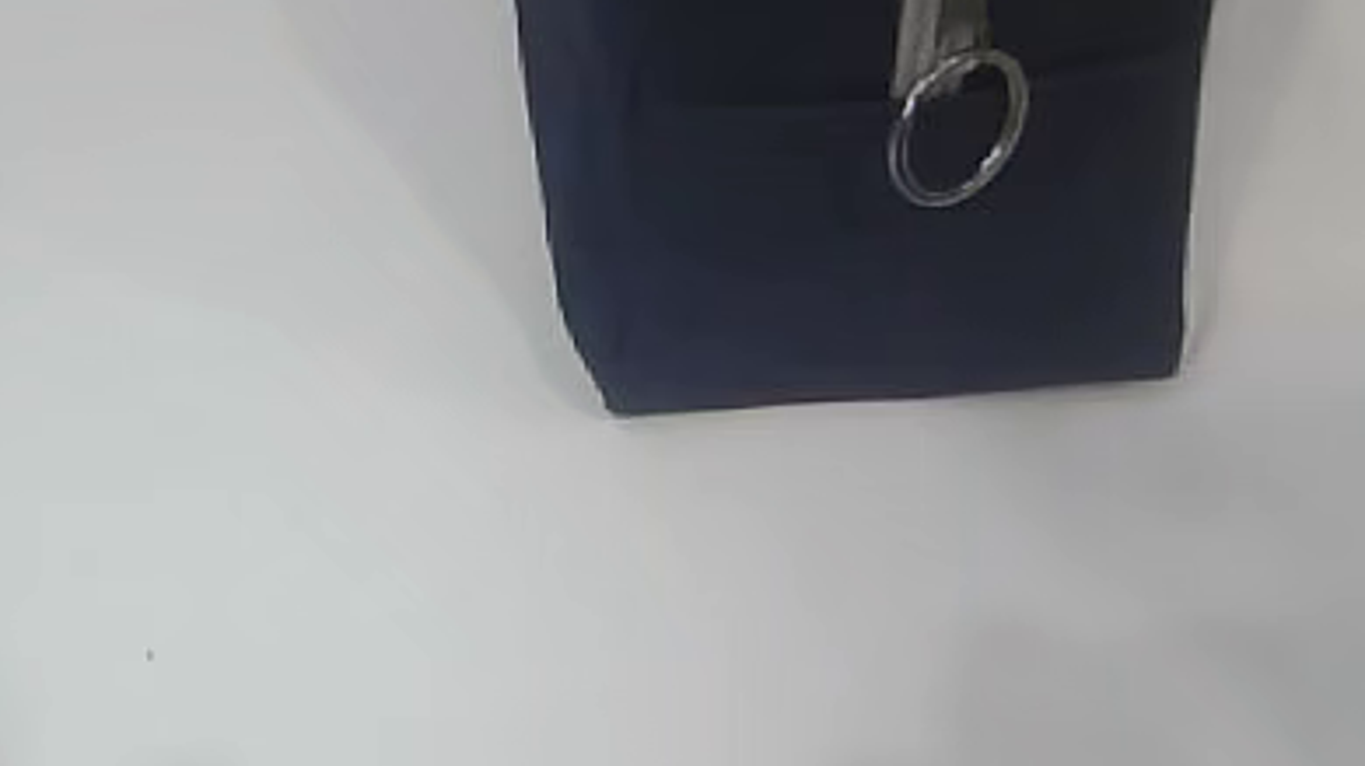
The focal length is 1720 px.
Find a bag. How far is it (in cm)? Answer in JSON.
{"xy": [866, 19], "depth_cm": 34.7}
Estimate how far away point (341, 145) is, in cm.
50.0
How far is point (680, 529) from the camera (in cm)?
41.6
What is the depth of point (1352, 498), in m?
0.40
